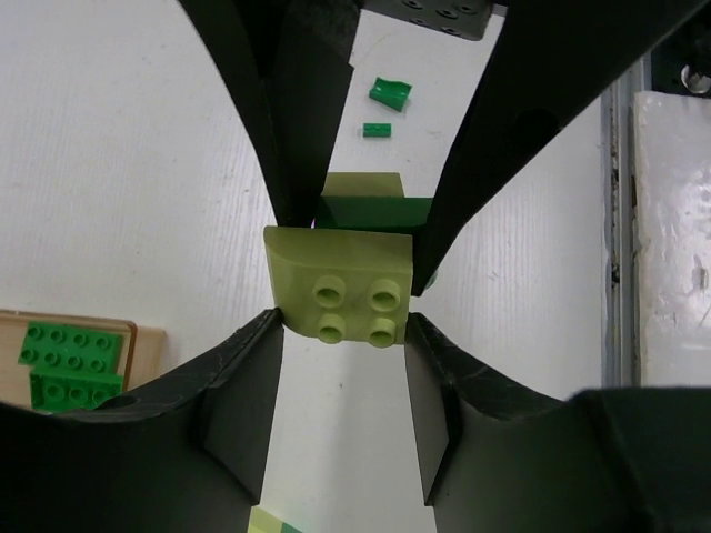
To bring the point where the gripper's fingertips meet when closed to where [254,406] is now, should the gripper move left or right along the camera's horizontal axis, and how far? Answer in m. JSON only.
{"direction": "left", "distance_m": 0.021}

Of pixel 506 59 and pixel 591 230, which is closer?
pixel 506 59

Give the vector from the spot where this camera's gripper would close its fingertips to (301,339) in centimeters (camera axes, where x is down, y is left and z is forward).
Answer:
(3.6, 3.9, 19.0)

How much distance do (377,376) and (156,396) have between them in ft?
0.90

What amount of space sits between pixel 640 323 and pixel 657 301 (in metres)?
0.03

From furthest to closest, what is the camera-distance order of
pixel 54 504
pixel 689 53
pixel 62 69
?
1. pixel 689 53
2. pixel 62 69
3. pixel 54 504

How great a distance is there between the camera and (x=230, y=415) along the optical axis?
0.09 meters

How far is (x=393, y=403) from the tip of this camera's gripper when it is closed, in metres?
0.21

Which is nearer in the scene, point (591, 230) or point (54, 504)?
point (54, 504)

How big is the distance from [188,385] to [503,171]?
0.08m

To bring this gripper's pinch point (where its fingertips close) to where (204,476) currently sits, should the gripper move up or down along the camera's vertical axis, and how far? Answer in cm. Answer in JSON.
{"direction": "down", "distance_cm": 2.0}

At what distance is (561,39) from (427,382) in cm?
7.1

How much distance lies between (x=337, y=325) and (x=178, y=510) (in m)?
0.07

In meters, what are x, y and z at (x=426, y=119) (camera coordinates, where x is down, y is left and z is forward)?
(-0.134, -0.059, 0.378)

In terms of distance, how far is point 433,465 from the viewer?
0.09 meters

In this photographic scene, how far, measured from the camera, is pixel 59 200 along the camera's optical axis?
33.8 centimetres

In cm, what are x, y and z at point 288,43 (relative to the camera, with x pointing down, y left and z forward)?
(-4.9, 1.5, 9.3)

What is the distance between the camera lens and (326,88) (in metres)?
0.12

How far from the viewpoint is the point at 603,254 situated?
14.79 inches

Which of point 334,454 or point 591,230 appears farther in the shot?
point 591,230

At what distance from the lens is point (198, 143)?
1.165ft

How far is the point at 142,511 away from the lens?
2.40 inches

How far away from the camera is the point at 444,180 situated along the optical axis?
3.93 inches

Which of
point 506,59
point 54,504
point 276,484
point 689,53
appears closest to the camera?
point 54,504

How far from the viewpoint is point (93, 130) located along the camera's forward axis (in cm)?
34.9

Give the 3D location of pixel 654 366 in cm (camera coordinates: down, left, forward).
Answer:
(8.0, -25.1, 36.4)

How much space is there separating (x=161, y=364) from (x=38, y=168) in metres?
0.18
